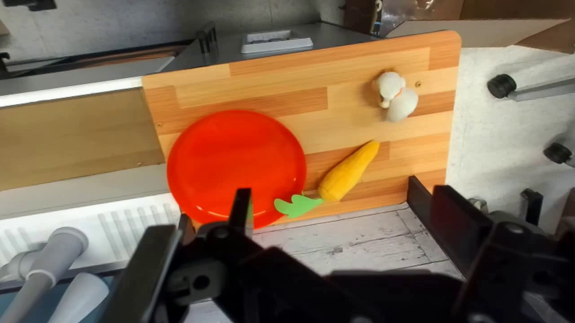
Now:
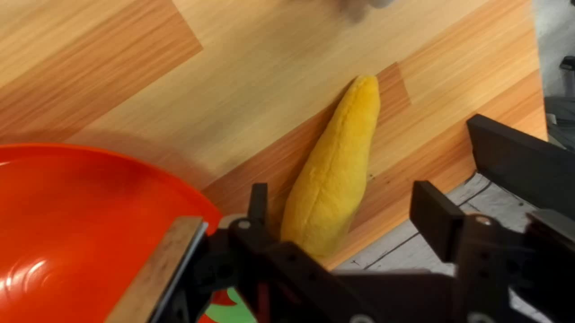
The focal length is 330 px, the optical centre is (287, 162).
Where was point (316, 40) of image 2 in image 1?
[364, 121]
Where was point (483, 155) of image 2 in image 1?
[411, 195]
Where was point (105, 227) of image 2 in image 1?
[260, 152]
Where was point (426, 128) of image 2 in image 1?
[391, 171]
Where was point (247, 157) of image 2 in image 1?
[320, 150]
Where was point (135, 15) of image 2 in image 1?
[314, 91]
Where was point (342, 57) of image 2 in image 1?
[371, 131]
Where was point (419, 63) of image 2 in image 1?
[398, 145]
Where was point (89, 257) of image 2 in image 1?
[248, 160]
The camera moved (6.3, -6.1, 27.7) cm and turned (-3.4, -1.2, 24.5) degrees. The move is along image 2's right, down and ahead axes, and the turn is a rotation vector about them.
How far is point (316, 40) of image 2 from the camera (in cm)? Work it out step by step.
In image 1: (364, 121)
Lens distortion: small
Without the rotation = (364, 121) rotated by (3.4, 1.2, -24.5) degrees = (344, 71)
Disparity in y = 71 − 40 = 31 px
Pixels from centre = 71 − 162 = -91 px
Depth = (focal length × move down − pixels from centre × move ahead) ÷ disparity = (330 × (-6.1) − (-91) × 27.7) ÷ 31 = (-2013 − (-2520.7)) ÷ 31 = 507.7 ÷ 31 = 16.4 cm
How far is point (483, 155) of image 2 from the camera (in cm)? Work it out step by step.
In image 1: (411, 195)
Lens distortion: small
Without the rotation = (411, 195) rotated by (3.4, 1.2, -24.5) degrees = (417, 120)
Disparity in x = 417 − 483 = -66 px
Pixels from centre = 417 − 287 = 130 px
Depth = (focal length × move right − pixels from centre × move ahead) ÷ disparity = (330 × 6.3 − 130 × 27.7) ÷ (-66) = (2079 − 3601) ÷ (-66) = -1522 ÷ (-66) = 23.1 cm
